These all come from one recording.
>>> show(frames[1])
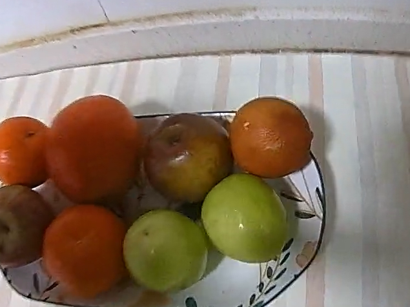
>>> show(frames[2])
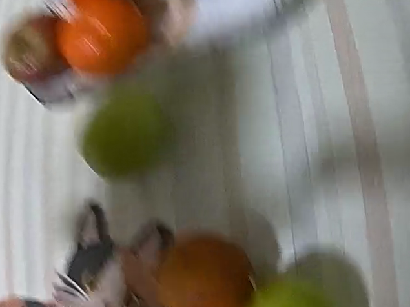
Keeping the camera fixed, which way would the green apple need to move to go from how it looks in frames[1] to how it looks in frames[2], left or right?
left
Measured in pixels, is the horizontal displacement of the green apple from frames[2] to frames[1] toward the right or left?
right
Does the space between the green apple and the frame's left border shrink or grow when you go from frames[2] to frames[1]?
grow
